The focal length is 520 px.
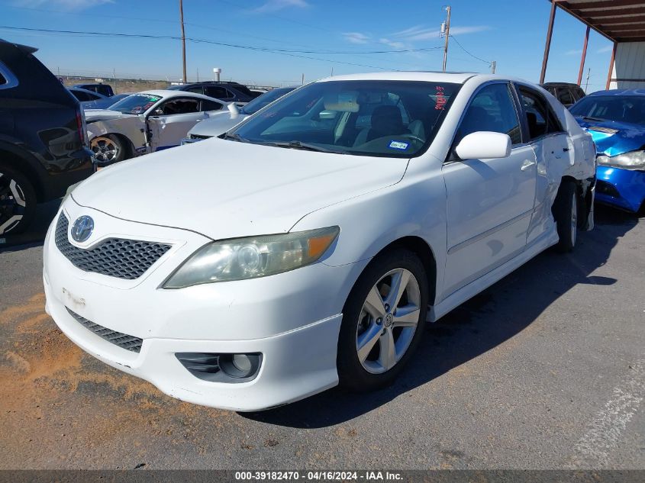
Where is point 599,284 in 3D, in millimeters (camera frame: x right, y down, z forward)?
(2299, 361, 4309)

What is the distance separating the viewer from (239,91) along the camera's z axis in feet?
51.5

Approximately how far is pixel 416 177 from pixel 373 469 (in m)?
1.40

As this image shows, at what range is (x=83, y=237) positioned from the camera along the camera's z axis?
232 cm

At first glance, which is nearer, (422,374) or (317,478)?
(317,478)

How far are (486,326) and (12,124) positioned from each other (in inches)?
167

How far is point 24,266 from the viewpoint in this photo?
4207 mm

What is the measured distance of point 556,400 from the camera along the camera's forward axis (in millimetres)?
2656

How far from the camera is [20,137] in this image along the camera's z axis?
14.9 feet

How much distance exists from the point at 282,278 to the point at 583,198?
4058 mm

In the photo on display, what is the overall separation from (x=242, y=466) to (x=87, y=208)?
4.50 feet

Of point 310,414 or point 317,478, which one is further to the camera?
point 310,414

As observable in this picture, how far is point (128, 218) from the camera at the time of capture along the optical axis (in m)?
2.25

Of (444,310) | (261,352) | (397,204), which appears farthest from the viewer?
(444,310)

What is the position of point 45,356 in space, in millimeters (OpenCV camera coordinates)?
(-1530, 637, 2867)

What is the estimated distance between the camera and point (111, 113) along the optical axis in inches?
349

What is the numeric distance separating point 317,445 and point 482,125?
2.22m

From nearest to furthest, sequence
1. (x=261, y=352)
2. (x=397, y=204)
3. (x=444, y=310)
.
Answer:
(x=261, y=352), (x=397, y=204), (x=444, y=310)

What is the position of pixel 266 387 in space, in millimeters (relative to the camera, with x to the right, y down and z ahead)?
(-225, 590, 2100)

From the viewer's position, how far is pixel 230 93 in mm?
15320

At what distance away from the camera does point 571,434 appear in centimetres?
239

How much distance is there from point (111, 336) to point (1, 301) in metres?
1.81

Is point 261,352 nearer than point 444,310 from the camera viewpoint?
Yes
